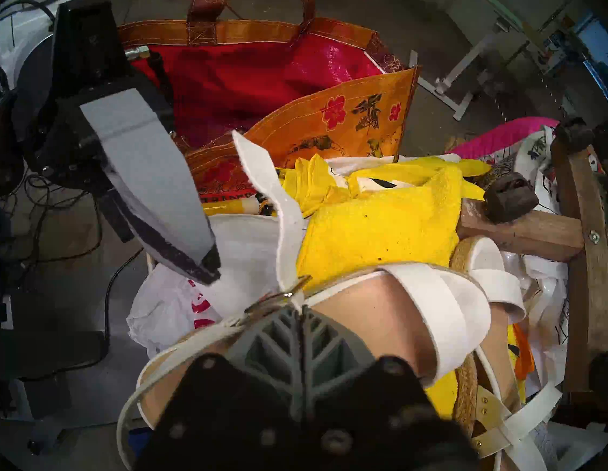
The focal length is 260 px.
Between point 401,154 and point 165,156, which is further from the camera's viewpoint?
point 401,154

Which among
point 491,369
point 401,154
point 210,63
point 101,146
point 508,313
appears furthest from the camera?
point 401,154

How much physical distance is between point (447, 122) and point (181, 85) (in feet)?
6.431

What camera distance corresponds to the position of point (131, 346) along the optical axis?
815mm

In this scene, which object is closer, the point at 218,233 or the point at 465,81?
the point at 218,233

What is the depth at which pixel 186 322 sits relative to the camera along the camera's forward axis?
0.206 m

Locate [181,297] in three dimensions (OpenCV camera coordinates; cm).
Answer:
(-10.4, 5.2, 21.4)

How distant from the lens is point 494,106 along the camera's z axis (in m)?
2.010

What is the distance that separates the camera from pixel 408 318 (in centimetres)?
18.4

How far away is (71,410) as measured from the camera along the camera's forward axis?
674 mm

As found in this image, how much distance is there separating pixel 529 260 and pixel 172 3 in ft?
7.916

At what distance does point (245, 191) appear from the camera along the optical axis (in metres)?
0.280

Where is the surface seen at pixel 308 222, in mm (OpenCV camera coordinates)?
(4, -12, 228)

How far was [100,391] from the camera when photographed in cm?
73.2

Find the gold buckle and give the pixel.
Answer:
(293, 287)

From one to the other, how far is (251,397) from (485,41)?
2.134 m

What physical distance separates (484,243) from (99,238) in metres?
1.218

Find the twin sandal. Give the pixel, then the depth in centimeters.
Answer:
(494, 284), 22.2 centimeters

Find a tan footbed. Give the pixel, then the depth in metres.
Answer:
(386, 314), 0.185 metres

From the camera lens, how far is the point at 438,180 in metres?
0.308
